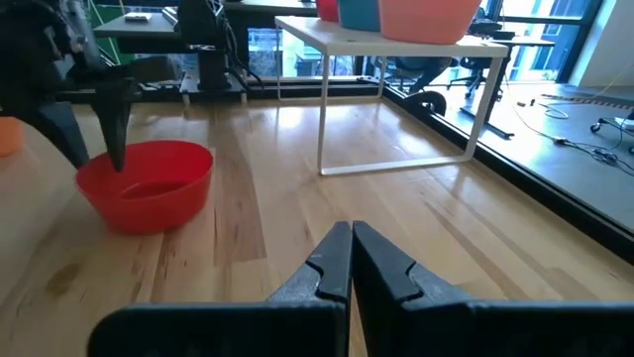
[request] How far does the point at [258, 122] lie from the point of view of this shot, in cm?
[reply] about 54.4 cm
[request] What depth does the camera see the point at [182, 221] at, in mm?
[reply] about 305 mm
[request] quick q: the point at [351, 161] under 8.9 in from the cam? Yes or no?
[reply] no
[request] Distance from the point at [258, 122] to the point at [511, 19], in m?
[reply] about 4.144 m
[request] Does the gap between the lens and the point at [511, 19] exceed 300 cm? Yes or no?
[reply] yes
